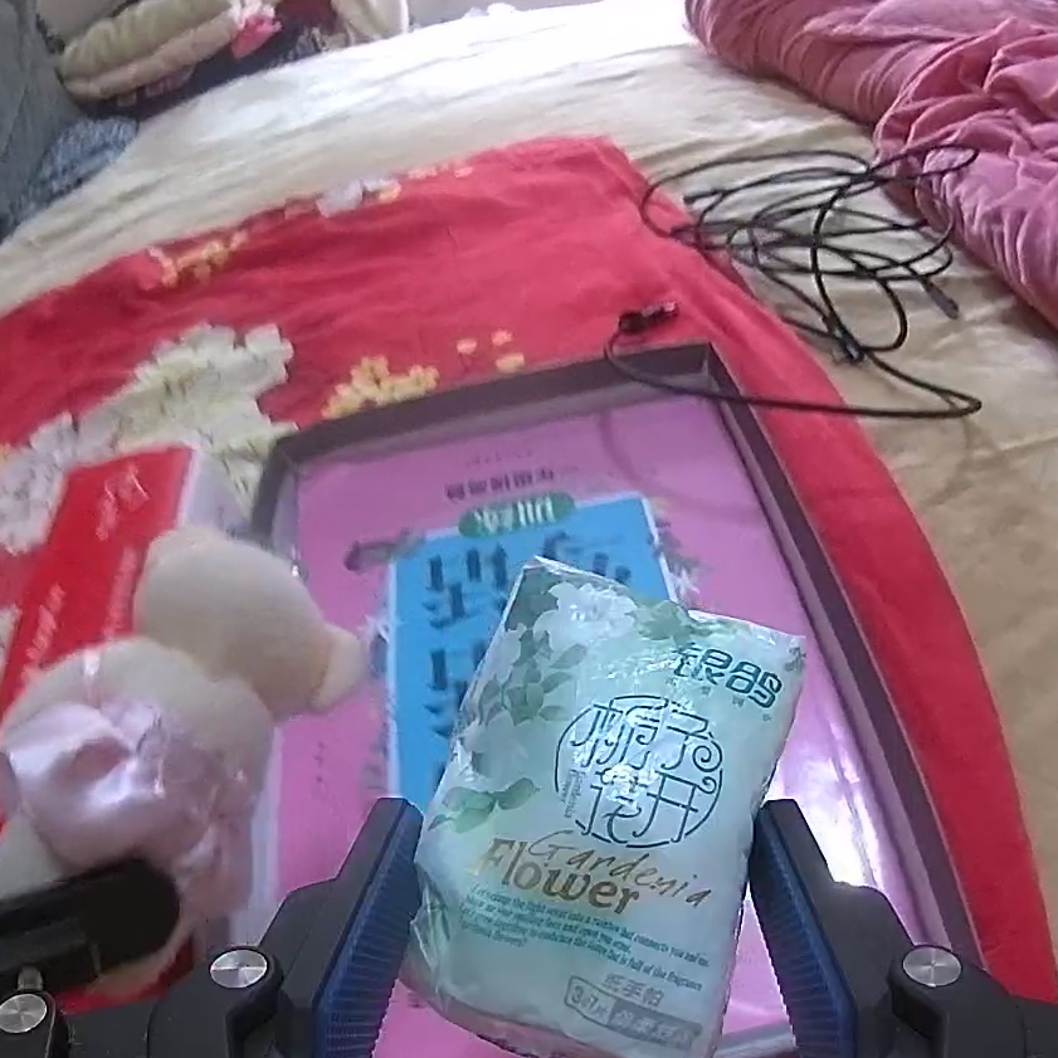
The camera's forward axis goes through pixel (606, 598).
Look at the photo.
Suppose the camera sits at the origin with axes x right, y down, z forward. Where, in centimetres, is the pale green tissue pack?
0.4, 1.7, 11.4
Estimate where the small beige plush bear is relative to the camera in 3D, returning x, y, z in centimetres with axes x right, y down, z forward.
-8.2, 2.3, 12.2
